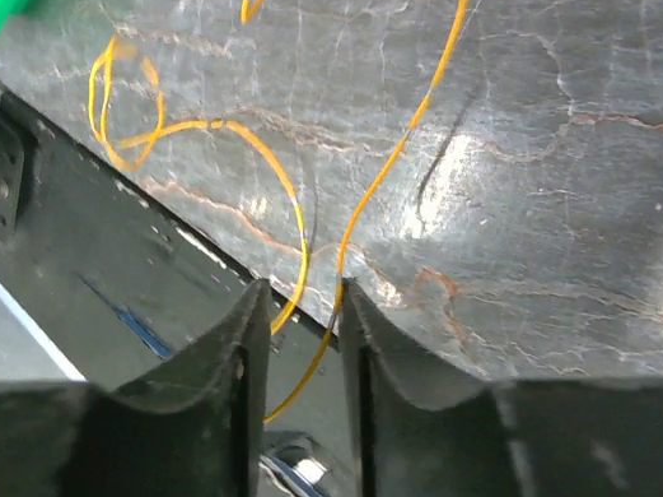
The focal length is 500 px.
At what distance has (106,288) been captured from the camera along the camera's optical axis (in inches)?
9.89

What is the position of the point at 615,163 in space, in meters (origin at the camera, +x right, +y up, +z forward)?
(0.073, 0.022, 0.130)

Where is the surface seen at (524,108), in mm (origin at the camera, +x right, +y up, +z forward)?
(54, 39, 139)

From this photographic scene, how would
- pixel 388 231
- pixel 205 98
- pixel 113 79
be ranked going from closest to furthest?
pixel 388 231 < pixel 205 98 < pixel 113 79

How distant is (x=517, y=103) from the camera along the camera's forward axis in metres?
0.139

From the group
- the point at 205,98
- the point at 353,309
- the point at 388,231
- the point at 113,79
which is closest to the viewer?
the point at 353,309

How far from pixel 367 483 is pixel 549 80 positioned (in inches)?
4.37

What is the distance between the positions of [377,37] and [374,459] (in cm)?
12.8

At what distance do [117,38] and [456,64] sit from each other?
0.532ft

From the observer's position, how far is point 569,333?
0.142 metres

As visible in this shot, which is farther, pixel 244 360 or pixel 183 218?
pixel 183 218

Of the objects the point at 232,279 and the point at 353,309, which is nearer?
the point at 353,309

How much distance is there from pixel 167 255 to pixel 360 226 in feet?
0.331

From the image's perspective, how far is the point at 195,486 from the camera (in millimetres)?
59

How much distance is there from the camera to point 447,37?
147mm

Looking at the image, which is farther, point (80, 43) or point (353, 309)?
point (80, 43)

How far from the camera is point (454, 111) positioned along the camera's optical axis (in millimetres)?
149

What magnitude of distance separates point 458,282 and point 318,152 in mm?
65

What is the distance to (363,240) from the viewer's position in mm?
172

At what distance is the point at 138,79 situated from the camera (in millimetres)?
220

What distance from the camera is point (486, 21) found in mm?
140

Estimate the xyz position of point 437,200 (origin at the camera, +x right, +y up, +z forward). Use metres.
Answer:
(0.033, 0.015, 0.156)

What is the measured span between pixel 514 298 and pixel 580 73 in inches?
2.52
